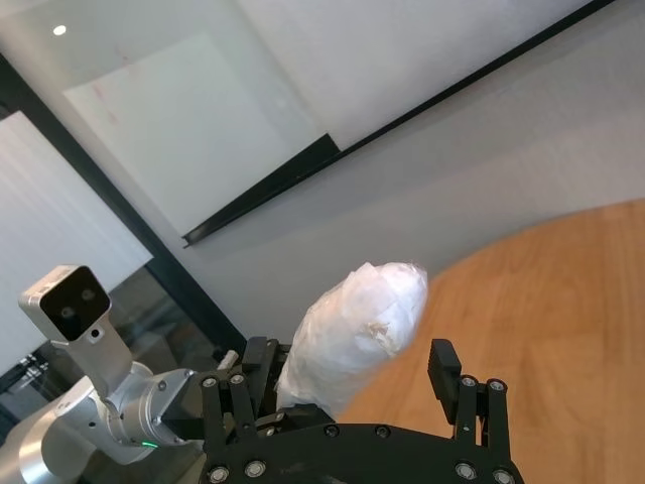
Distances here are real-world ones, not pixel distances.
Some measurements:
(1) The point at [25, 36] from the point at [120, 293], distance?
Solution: 138.9 cm
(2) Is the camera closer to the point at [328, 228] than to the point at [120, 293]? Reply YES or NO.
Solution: YES
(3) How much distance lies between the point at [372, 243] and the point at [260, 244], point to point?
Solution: 56.1 cm
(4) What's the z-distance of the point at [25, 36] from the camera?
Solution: 161.2 cm
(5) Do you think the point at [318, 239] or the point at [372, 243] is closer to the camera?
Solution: the point at [372, 243]
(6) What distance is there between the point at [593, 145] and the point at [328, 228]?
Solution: 63.6 cm
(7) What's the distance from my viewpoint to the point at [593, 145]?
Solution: 50.0 cm
